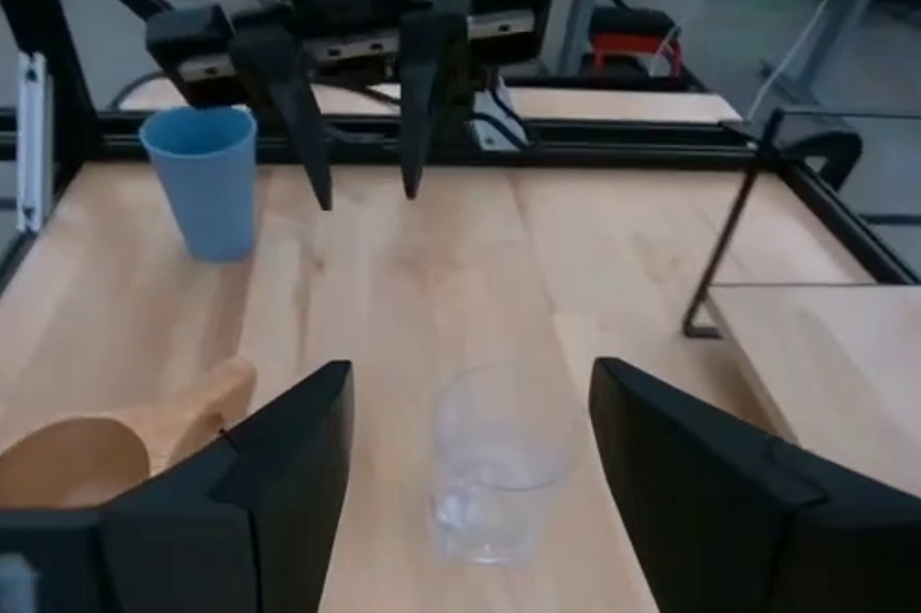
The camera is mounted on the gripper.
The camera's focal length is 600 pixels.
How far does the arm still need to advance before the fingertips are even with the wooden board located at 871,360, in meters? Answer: 0.250 m
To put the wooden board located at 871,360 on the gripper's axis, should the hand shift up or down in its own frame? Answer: Down
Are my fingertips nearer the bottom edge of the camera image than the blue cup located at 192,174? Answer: Yes
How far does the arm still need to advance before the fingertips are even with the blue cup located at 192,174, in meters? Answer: 0.325 m
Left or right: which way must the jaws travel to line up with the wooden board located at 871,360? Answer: Right
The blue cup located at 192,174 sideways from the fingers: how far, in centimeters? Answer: Left: 16.6 cm
